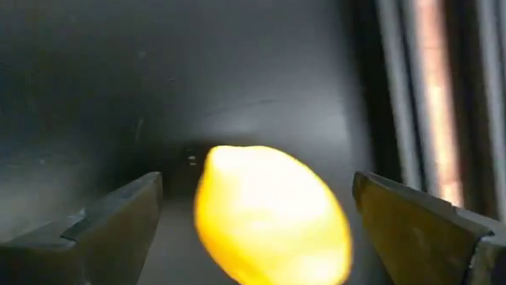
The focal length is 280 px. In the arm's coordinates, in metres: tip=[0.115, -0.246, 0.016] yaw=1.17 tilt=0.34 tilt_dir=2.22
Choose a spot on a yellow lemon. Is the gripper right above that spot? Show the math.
Yellow lemon: pixel (270, 217)
Spot straight below the gripper: (264, 183)
Offset right in the picture ≈ -0.002 m
Offset up in the picture ≈ -0.008 m
Picture right, in the arm's axes = (cos(yaw), sin(yaw)) = (cos(1.17), sin(1.17)) = (0.390, 0.921)
Picture up, in the arm's axes = (-sin(yaw), cos(yaw)) = (-0.921, 0.390)
Move = offset right × picture right + offset up × picture up = -0.002 × (0.390, 0.921) + (-0.008) × (-0.921, 0.390) = (0.007, -0.005) m
Target = tip + move = (0.115, -0.246) + (0.007, -0.005) = (0.122, -0.251) m
Length of the move = √(0.007² + (-0.005)²) = 0.009 m
Lined up (within 0.02 m)? 0.009 < 0.02, so yes
